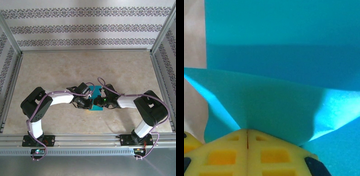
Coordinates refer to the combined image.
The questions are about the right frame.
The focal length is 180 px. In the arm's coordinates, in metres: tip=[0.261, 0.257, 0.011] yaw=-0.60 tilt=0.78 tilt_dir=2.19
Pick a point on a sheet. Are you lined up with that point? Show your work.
Sheet: at (277, 101)
Where the gripper would land, going straight down: (249, 137)
Offset right in the picture ~ 0.017 m
Offset up in the picture ~ 0.025 m
Picture right, in the arm's axes = (cos(yaw), sin(yaw)) = (cos(-0.60), sin(-0.60)) = (0.825, -0.565)
Picture up, in the arm's axes = (-sin(yaw), cos(yaw)) = (0.565, 0.825)
Move = offset right * picture right + offset up * picture up = 0.017 * (0.825, -0.565) + 0.025 * (0.565, 0.825) = (0.028, 0.011) m
Goal = tip + move = (0.261, 0.257) + (0.028, 0.011) = (0.289, 0.268) m
Distance to move = sqrt(0.028**2 + 0.011**2) = 0.030 m
Lined up (within 0.02 m)? 0.030 >= 0.02, so no
